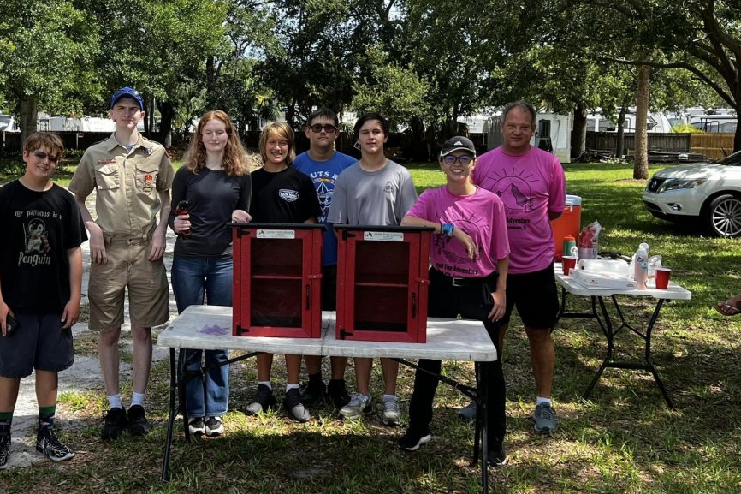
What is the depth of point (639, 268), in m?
5.055
